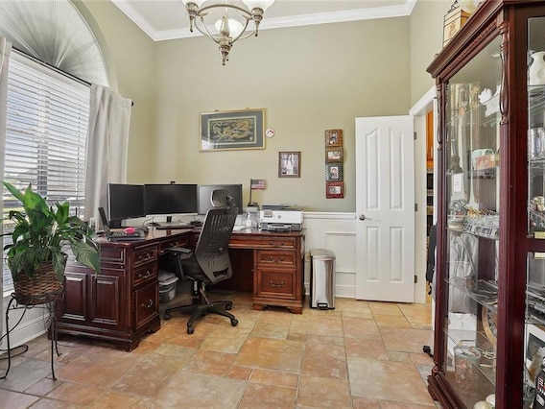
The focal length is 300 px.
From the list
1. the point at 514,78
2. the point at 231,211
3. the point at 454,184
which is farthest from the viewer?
the point at 231,211

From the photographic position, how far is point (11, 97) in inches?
85.4

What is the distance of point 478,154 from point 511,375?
1.03 meters

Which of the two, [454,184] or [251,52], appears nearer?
[454,184]

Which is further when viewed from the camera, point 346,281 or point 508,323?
point 346,281

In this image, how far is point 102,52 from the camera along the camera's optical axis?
297 cm

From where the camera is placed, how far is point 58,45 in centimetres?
261

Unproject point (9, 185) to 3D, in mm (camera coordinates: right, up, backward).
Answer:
(-1549, 110, -1662)

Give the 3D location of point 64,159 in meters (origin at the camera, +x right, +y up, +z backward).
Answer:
(-1.94, 0.42, -2.66)

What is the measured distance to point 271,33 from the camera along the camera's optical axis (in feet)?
11.9

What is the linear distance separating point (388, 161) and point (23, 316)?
3.60 m

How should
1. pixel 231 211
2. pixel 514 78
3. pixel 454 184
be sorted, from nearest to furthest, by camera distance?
pixel 514 78 < pixel 454 184 < pixel 231 211

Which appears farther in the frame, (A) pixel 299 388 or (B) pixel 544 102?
(A) pixel 299 388

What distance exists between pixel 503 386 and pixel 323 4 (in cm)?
365

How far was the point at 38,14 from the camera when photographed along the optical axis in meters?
2.43

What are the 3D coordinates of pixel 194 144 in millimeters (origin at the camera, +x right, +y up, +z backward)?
(-1022, 779, -3790)

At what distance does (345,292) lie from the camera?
11.4ft

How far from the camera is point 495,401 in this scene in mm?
1207

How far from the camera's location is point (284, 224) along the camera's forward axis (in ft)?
10.4

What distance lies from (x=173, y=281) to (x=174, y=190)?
1010mm

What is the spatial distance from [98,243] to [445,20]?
275cm

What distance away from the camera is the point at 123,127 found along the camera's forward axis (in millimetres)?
3122

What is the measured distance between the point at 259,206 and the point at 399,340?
77.5 inches
